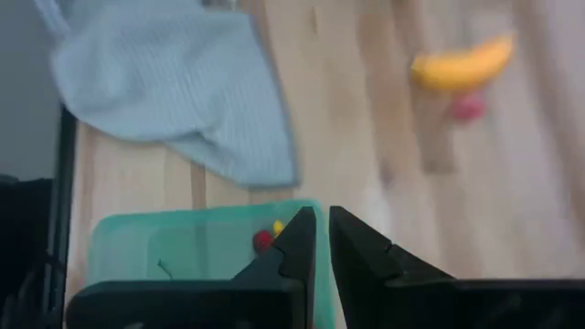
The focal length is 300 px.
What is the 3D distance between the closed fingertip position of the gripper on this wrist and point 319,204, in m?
0.186

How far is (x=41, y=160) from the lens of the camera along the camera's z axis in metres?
0.314

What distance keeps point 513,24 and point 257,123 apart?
12.05 inches

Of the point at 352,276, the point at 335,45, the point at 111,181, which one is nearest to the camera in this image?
the point at 352,276

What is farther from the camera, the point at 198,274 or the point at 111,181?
the point at 111,181

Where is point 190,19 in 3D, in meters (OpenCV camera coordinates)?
(-0.109, -0.157, 0.315)

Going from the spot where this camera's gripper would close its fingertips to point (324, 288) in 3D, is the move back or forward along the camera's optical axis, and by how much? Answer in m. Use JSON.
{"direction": "forward", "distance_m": 0.167}

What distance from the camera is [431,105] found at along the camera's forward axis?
1.022 feet

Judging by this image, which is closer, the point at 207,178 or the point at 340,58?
the point at 207,178

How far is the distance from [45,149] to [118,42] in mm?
140

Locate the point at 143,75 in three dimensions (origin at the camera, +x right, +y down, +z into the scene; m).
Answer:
(-0.158, -0.096, 0.312)

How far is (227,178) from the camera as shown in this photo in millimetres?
304

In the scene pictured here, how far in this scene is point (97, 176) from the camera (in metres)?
0.309

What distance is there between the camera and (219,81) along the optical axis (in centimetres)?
32.0

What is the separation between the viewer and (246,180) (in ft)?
0.956

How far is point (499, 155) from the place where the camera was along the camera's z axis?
29.7 centimetres

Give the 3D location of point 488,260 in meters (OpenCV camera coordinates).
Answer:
(0.183, 0.089, 0.276)

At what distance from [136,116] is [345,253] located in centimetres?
28.6

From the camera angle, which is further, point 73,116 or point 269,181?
point 73,116

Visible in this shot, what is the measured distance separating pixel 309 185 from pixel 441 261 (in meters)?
0.143

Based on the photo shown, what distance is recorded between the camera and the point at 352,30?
1.101 ft

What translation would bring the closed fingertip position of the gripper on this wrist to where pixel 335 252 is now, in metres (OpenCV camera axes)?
(0.004, 0.010, -0.012)

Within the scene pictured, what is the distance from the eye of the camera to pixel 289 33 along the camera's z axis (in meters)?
0.339

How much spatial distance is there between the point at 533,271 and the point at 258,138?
0.941 feet

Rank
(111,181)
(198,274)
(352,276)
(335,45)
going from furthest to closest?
(335,45) → (111,181) → (198,274) → (352,276)

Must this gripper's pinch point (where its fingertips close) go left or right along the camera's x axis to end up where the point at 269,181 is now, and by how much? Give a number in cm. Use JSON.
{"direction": "left", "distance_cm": 3.4}

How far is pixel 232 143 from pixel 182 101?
0.075 metres
